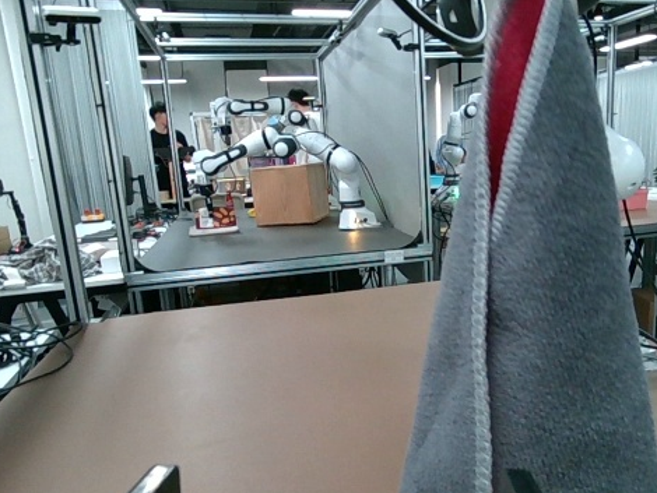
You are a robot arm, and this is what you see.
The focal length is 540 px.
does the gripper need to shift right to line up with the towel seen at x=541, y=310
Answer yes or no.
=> Yes.
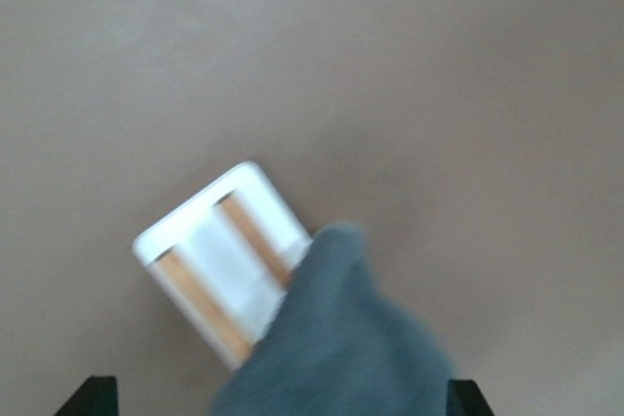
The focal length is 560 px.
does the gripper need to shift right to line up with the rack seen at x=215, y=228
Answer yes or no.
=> No.
